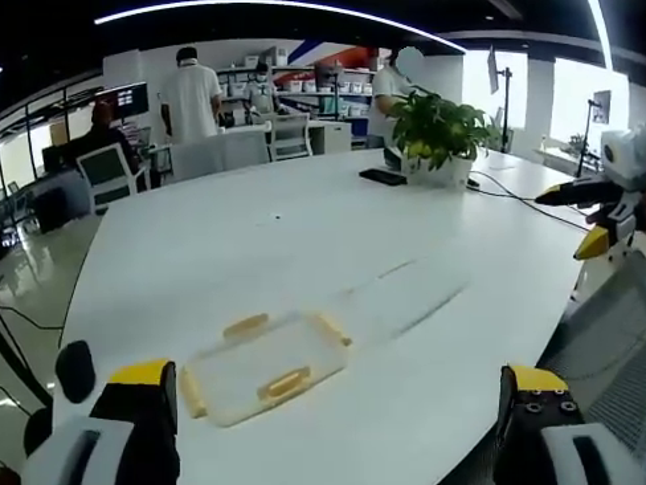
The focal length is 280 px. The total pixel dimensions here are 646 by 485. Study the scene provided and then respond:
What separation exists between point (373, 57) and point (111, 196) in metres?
6.642

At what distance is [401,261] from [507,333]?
0.739 ft

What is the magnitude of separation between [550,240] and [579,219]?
0.320 metres

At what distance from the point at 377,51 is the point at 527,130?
4.105 metres

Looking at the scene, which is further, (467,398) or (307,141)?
(307,141)

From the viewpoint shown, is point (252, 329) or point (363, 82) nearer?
point (252, 329)

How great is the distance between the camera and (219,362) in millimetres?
298

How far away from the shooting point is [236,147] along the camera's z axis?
114.8cm

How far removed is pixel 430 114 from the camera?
771mm

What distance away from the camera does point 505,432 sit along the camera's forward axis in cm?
6.0

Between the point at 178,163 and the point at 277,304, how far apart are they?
3.076 ft

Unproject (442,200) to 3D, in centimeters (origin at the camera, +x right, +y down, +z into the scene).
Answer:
(34.5, -12.0, 75.2)

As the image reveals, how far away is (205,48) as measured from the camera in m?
4.533

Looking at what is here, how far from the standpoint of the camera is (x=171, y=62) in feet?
14.443

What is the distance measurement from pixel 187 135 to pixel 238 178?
1660mm

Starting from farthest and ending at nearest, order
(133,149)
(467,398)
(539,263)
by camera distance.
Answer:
(133,149)
(539,263)
(467,398)

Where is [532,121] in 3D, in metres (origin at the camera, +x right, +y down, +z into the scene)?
(4.162, -2.431, 4.032)

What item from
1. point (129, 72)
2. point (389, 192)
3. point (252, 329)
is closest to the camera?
point (252, 329)

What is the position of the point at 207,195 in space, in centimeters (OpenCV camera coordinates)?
(-37.8, -15.1, 84.8)

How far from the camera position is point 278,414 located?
0.793 ft

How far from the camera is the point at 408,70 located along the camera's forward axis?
5.268 ft

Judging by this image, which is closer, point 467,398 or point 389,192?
point 467,398

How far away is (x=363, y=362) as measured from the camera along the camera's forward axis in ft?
0.980
